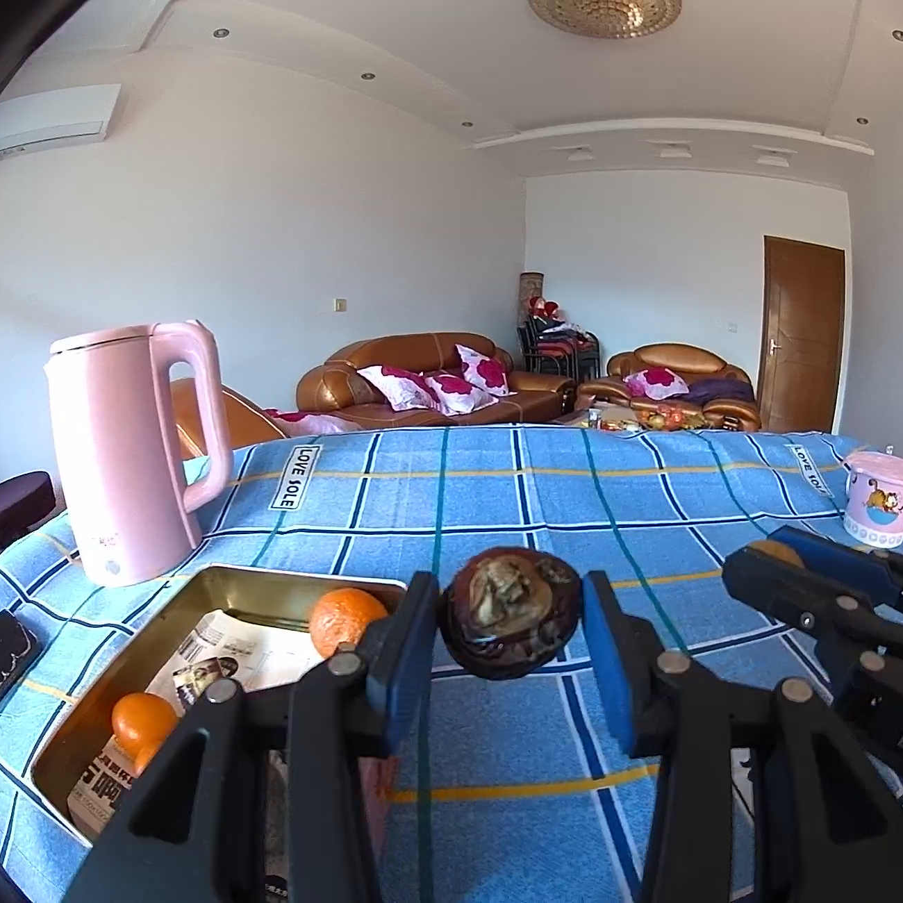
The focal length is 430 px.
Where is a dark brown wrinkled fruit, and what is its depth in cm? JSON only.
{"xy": [511, 606], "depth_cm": 10.5}
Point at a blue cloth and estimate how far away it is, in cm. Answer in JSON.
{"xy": [534, 804], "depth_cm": 13.9}
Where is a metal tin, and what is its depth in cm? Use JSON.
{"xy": [252, 594], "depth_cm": 23.0}
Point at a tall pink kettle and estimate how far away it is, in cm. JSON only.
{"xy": [148, 493], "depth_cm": 26.1}
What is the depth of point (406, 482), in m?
0.405
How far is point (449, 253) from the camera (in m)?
3.294
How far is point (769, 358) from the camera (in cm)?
351.0
